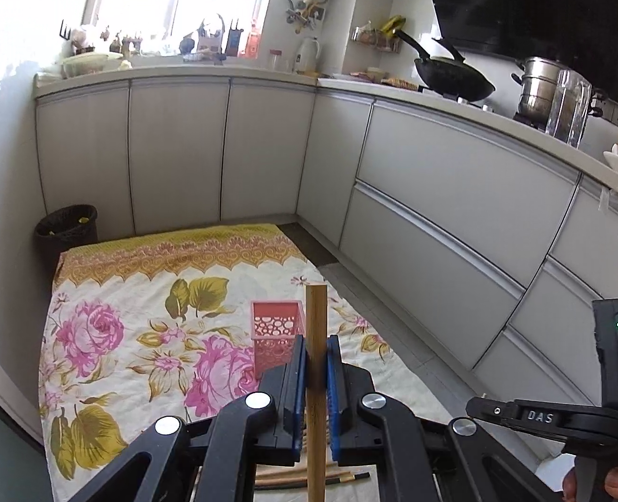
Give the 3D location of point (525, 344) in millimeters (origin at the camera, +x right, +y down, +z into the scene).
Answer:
(570, 236, 583)

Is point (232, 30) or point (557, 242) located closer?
point (557, 242)

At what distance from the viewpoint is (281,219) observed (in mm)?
1519

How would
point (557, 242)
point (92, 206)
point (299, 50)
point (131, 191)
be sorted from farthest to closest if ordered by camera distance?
point (299, 50)
point (131, 191)
point (92, 206)
point (557, 242)

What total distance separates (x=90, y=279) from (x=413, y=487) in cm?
68.4

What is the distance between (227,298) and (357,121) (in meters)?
0.83

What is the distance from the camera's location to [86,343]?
0.38m

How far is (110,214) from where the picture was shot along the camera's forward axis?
3.297 ft

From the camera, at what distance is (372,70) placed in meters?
1.45

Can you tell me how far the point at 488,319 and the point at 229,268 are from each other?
69.5 centimetres

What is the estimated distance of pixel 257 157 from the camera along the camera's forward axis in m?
1.25

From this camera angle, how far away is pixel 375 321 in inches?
40.69

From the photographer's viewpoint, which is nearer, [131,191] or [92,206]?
[92,206]

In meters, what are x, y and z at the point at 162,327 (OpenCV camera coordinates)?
(-0.262, 0.131, 0.461)

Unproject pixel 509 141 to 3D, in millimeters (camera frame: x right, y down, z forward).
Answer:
(494, -286, 565)

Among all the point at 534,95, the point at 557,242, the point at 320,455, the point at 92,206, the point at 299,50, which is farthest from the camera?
the point at 299,50

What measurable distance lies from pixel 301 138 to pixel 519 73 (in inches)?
42.54

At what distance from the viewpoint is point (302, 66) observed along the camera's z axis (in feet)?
4.89

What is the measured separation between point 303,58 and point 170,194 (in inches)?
44.04

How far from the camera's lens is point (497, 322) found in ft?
2.17

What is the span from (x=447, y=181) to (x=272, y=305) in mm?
627

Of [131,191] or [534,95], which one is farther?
[131,191]

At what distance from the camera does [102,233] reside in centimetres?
101.9
